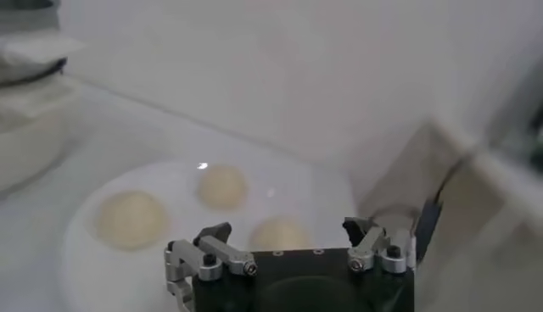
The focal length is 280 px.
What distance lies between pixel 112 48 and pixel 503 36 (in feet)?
2.596

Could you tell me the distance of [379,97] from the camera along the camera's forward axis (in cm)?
60.6

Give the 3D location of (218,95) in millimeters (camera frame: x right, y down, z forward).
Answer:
(-127, -151, 641)

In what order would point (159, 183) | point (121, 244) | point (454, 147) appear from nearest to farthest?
point (121, 244) < point (159, 183) < point (454, 147)

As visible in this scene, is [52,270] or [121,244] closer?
[52,270]

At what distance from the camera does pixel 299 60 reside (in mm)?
582

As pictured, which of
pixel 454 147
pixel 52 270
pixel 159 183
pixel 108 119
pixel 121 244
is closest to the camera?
pixel 52 270

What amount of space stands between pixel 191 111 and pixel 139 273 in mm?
434

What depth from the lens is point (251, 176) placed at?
56.2 cm

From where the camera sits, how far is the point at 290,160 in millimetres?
666

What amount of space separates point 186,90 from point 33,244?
42.3 cm

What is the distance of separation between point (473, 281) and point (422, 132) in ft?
1.013

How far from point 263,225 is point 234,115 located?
12.80 inches

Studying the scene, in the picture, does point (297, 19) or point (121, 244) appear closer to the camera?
point (121, 244)

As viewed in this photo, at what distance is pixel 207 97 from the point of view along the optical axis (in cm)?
64.5

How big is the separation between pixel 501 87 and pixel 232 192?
584mm

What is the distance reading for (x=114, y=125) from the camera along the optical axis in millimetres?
562

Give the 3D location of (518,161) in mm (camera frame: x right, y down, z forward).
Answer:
(392, 0, 443)

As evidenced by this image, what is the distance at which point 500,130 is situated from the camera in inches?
24.32

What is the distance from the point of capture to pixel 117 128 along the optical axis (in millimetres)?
557

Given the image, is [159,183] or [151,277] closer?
[151,277]

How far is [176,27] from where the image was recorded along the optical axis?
0.572m

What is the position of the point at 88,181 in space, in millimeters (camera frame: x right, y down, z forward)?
(-280, 30, 419)
